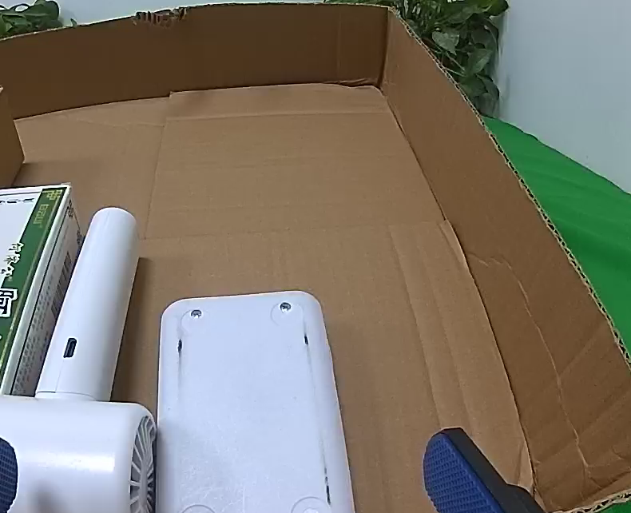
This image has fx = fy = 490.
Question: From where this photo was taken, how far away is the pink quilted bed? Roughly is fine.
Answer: can't see any pink quilted bed

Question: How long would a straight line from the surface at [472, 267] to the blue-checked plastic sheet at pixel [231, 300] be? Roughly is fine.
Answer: no blue-checked plastic sheet in this image

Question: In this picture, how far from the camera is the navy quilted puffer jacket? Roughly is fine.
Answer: not in view

Question: Can the camera see the shallow cardboard box right now?
Answer: yes

